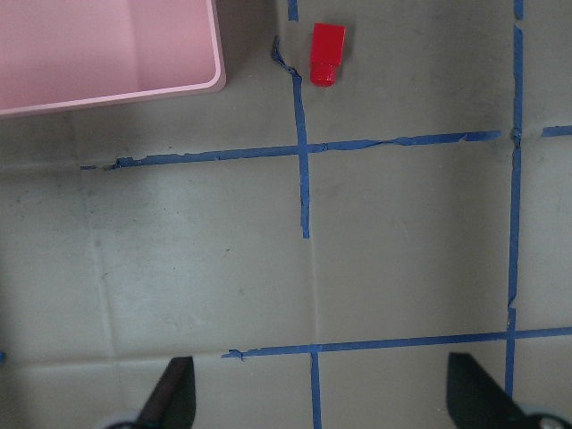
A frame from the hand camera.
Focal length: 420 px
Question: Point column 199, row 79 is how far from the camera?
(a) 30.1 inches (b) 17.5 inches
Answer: b

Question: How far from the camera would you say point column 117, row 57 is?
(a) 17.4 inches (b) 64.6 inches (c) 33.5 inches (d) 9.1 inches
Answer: a

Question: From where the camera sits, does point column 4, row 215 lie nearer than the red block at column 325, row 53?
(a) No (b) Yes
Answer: a

